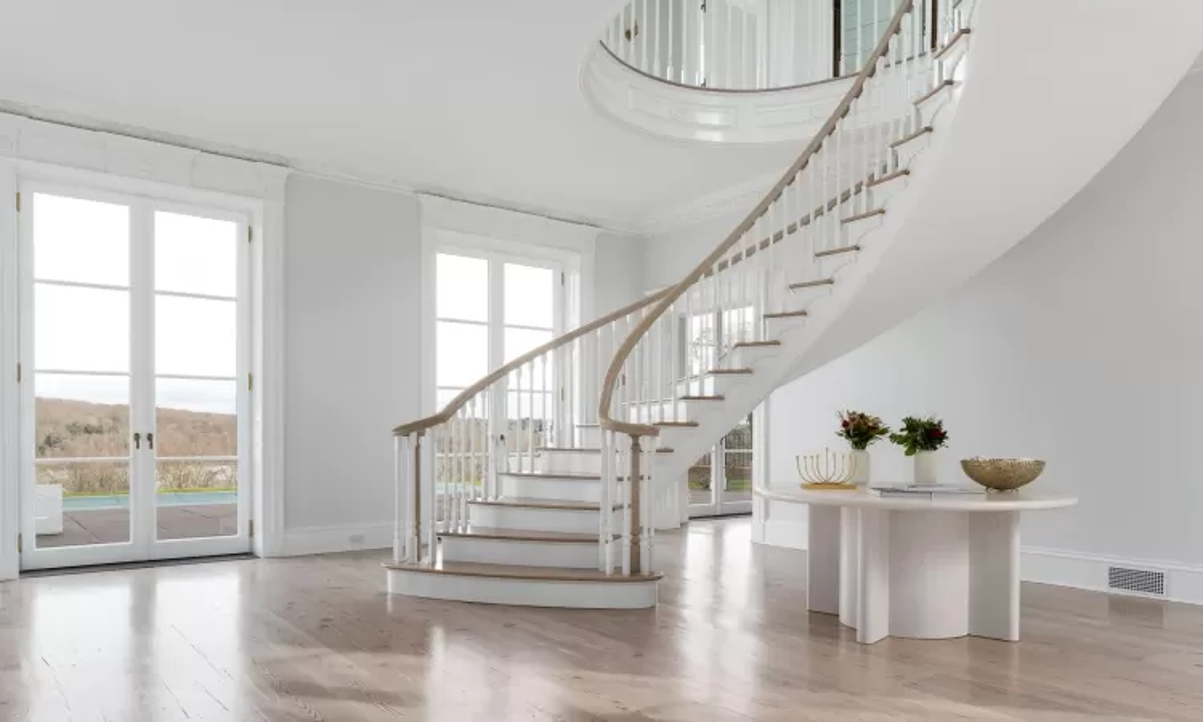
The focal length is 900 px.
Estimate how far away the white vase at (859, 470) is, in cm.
444.7
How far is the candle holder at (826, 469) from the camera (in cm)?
429.7
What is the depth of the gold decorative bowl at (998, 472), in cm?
394.3
